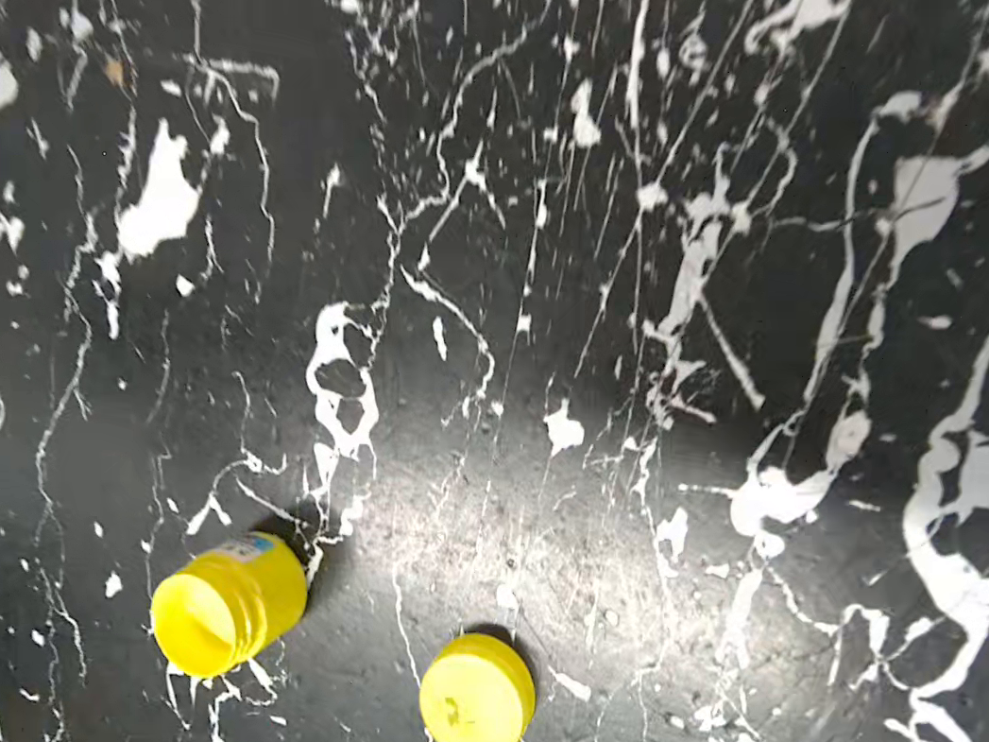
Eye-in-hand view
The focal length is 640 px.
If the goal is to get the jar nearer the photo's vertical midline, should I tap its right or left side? left
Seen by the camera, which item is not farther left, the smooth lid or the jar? the smooth lid
